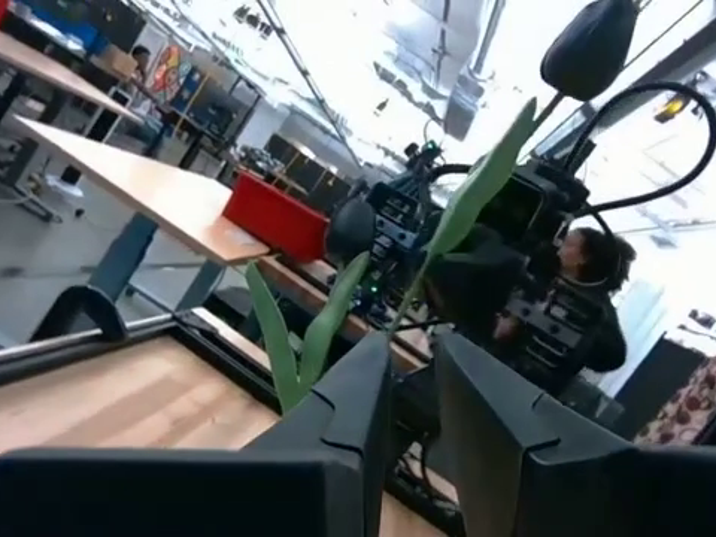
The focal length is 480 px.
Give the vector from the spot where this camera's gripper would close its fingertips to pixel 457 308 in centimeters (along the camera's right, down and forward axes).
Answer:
(4.8, 0.5, 19.0)

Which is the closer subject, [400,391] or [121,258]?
[400,391]

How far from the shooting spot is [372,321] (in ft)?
5.88

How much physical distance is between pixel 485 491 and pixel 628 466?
0.04 meters

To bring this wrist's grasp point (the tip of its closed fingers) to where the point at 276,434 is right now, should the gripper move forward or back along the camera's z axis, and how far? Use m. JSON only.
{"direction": "back", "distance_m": 0.047}

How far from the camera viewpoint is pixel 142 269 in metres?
3.30

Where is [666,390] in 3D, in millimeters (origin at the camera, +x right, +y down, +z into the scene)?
(2124, 838, 3223)

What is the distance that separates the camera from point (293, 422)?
0.215 ft

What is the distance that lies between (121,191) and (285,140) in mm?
3770

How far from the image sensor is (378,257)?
1.153 ft

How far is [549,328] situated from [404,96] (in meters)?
4.88

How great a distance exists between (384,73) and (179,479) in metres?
5.19

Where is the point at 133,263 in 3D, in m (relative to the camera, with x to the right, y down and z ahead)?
(-0.759, -0.018, 1.658)

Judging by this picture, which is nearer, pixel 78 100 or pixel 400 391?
pixel 400 391

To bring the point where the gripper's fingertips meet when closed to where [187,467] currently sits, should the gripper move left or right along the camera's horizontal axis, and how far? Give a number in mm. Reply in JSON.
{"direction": "left", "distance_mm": 26}

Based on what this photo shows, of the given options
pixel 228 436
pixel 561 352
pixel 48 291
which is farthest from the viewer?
pixel 48 291

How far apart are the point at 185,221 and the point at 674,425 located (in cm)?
316.5

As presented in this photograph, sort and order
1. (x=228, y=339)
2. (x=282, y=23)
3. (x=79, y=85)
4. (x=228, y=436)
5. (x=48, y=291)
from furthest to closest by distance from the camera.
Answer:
(x=282, y=23)
(x=79, y=85)
(x=48, y=291)
(x=228, y=339)
(x=228, y=436)

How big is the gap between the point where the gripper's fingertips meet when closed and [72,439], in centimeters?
43.4

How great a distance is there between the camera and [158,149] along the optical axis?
4.76 meters

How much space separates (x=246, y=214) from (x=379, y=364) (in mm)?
2036

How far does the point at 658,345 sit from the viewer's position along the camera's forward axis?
139.87 inches

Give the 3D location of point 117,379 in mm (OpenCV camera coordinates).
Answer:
(-269, 124, 546)

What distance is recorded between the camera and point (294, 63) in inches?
193.87

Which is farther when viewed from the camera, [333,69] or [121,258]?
[333,69]

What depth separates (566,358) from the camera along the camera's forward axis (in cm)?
29.8

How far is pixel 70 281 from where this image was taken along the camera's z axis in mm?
2671
